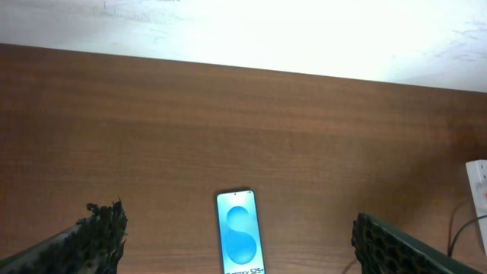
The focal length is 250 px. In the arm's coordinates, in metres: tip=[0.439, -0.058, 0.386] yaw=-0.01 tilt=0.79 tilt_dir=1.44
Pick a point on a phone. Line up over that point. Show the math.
Phone: at (242, 254)
Going straight down, the gripper lands at: (215, 221)
Offset right in the picture ≈ 0.050 m
Offset up in the picture ≈ -0.056 m
Picture right, in the arm's axes = (cos(yaw), sin(yaw)) = (cos(-0.01), sin(-0.01)) = (1.000, -0.010)
Picture up, in the arm's axes = (-sin(yaw), cos(yaw)) = (0.010, 1.000)
Move = offset right × picture right + offset up × picture up = 0.050 × (1.000, -0.010) + (-0.056) × (0.010, 1.000) = (0.049, -0.057) m
Target = tip + move = (0.439, -0.058) + (0.049, -0.057) = (0.488, -0.115) m
Length of the move = √(0.049² + (-0.057)²) = 0.075 m
Lined up before the move (within 0.02 m)? 0.075 ≥ 0.02, so no
